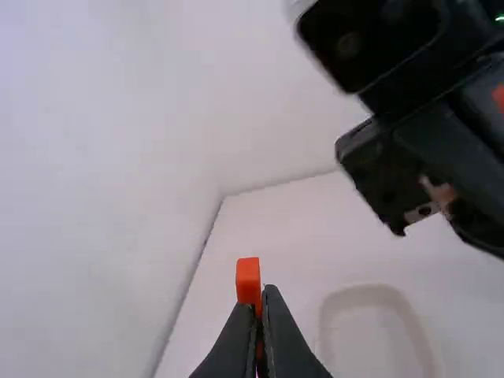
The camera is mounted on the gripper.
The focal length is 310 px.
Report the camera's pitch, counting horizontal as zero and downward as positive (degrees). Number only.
23
